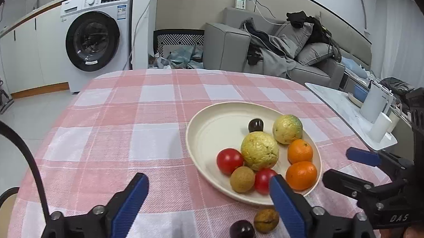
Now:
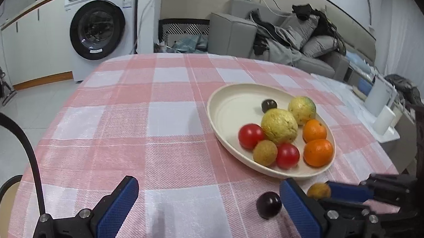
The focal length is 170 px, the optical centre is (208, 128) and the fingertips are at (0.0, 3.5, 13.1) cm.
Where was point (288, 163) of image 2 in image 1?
[266, 189]
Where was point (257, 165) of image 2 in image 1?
[230, 193]
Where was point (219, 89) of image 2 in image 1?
[203, 110]
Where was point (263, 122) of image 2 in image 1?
[242, 147]
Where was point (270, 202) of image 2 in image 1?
[243, 231]
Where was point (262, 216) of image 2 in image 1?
out of view
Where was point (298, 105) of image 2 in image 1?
[282, 125]
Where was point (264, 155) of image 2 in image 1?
[240, 183]
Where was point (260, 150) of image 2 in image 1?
[236, 177]
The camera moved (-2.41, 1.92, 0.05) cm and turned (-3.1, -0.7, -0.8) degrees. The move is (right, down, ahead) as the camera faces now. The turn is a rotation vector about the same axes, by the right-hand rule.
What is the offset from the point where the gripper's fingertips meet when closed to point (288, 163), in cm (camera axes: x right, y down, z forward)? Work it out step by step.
Same point in image 1: (266, 189)
Lens distortion: too large to triangulate
Depth by eye ≈ 16.9 cm
Right of the camera ≈ 8.8 cm
Down from the camera ≈ 3.9 cm
Offset = (right, down, depth) - fingertips = (8.8, 3.9, 16.9) - (0.0, 3.5, 13.1) = (8.8, 0.4, 3.8) cm
Is that point where the fingertips would close? no
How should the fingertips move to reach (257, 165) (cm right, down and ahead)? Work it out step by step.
Same point in image 1: (230, 193)
Lens distortion: small
Corrected for the turn = (230, 193) rotated by (3.1, 0.7, 0.8) degrees = (231, 183)
Disparity in x = 231 - 257 = -26 px
Pixels from centre = 231 - 208 = 23 px
Depth = (focal length × move right - pixels from centre × move ahead) / disparity = (170 × (-2.41) - 23 × 0.05) / (-26) = (-409.7 - 1.15) / (-26) = -410.85 / (-26) = 15.8 cm
Right of the camera ≈ 4.7 cm
Down from the camera ≈ 3.6 cm
Offset = (right, down, depth) - fingertips = (4.7, 3.6, 15.8) - (0.0, 3.5, 13.1) = (4.7, 0.1, 2.7) cm
Is that point where the fingertips would close? no
